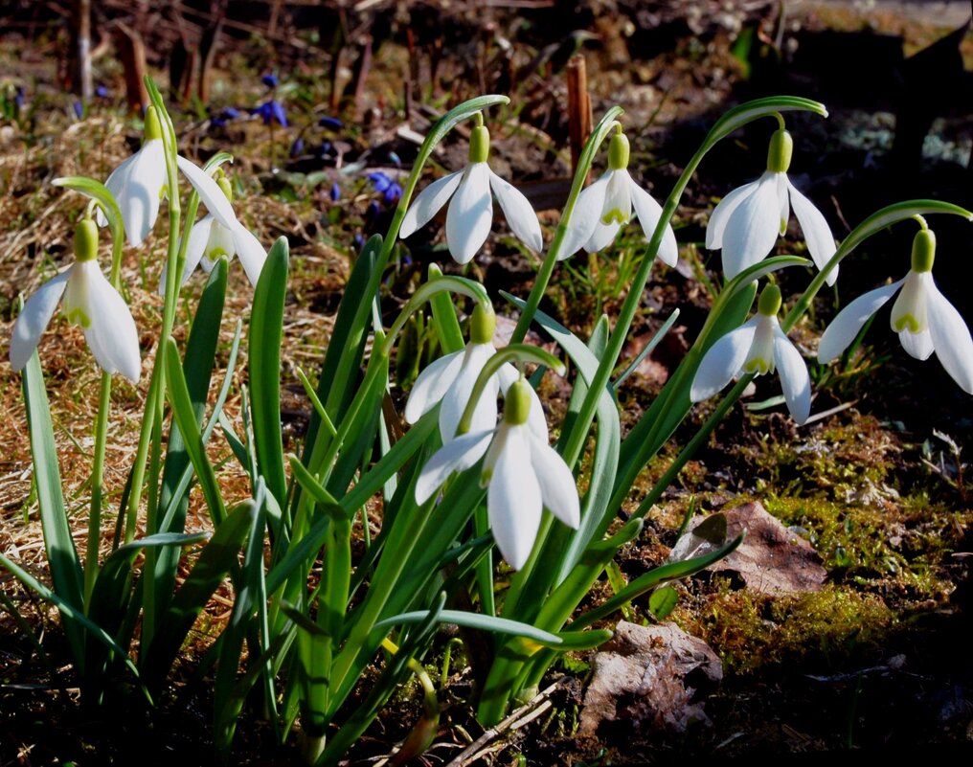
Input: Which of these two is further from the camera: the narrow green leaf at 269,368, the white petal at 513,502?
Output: The narrow green leaf
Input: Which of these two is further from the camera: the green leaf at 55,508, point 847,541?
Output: Point 847,541
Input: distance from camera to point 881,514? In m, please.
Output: 0.450 metres
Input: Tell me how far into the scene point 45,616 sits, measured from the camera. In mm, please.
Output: 372 millimetres
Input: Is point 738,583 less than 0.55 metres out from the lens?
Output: Yep
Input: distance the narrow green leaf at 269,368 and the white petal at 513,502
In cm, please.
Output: 8.2 centimetres
